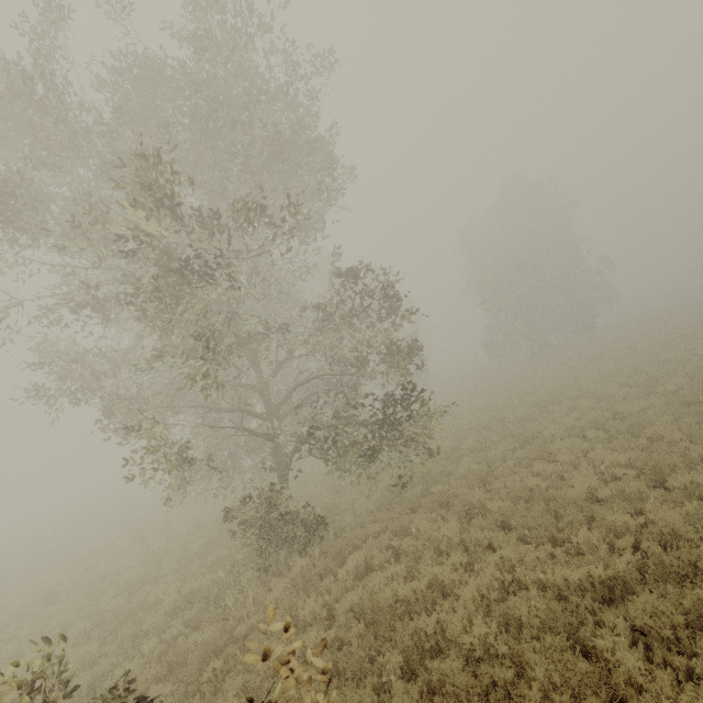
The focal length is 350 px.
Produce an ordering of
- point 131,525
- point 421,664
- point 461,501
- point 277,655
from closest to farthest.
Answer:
1. point 277,655
2. point 421,664
3. point 461,501
4. point 131,525

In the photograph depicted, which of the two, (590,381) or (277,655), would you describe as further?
(590,381)

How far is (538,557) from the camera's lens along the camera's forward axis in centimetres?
730

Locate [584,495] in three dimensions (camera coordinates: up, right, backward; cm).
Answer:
(-342, 552, -831)

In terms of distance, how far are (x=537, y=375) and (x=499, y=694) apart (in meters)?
24.9

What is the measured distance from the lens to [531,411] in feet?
56.0

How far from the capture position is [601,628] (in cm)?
505

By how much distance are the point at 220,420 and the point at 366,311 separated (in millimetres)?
9229

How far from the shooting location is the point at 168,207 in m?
6.65

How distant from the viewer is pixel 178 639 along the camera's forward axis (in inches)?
318

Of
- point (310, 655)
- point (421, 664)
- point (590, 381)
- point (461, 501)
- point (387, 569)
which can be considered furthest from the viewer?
point (590, 381)

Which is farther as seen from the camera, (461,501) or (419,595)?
(461,501)

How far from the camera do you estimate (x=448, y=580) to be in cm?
679

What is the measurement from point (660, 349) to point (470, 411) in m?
11.7

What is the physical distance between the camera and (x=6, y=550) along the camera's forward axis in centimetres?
2595

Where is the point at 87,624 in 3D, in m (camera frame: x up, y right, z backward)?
(-7.89, -7.64, -10.16)

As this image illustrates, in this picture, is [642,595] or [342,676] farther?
[342,676]

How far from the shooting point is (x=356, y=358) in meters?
12.2

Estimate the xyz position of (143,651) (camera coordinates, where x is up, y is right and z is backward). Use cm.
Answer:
(-695, -482, -813)

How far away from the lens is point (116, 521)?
2386 centimetres

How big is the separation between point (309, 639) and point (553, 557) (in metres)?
5.02
